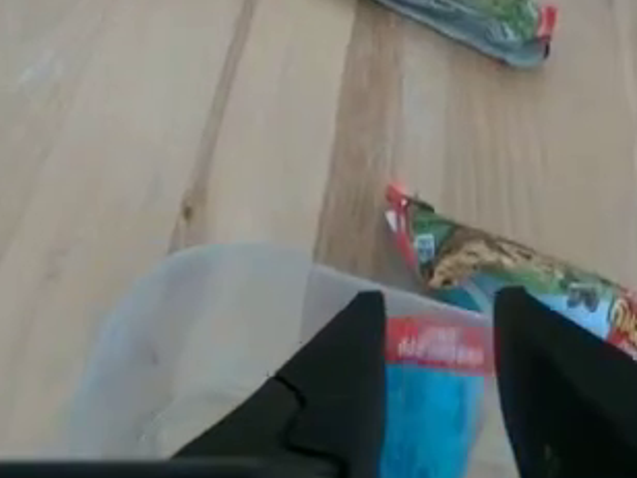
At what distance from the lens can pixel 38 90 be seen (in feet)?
0.772

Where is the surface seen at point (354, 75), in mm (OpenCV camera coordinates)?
(15, -68, 274)

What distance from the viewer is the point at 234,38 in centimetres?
26.7

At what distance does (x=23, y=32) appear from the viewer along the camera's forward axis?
244 millimetres

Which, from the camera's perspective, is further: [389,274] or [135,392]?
[389,274]

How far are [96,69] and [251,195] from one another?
0.073 metres

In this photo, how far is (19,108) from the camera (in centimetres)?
23.0

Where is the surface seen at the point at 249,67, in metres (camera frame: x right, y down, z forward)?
(-0.027, -0.068, 0.262)

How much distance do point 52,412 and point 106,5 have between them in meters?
0.151

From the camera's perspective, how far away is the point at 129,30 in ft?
0.838

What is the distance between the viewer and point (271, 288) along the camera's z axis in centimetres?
22.5

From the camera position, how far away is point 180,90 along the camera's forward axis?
250mm

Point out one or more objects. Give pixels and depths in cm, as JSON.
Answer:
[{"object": "blue granola bar", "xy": [429, 421], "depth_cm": 13.9}, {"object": "bin", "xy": [203, 340], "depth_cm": 21.2}]

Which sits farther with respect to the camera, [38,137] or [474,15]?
[474,15]

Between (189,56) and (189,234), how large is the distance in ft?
0.246

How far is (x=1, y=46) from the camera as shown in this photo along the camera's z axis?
0.783ft

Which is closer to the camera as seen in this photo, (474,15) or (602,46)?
(474,15)

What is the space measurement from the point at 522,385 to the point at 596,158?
8.97 inches
